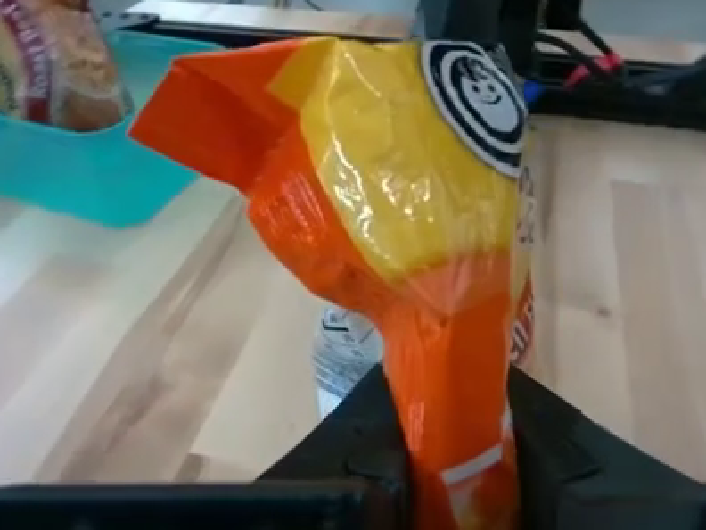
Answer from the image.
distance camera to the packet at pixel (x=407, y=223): 2.8 inches
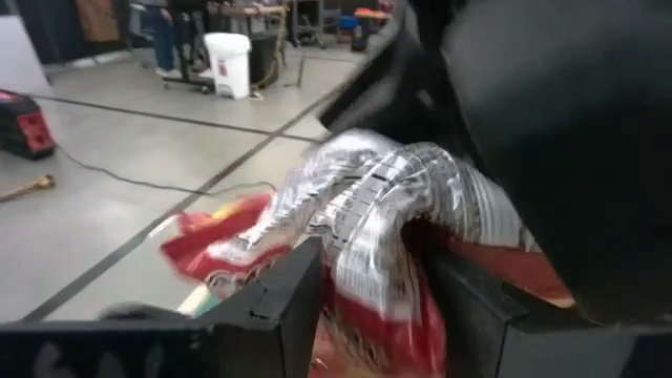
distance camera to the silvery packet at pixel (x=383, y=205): 3.6 inches
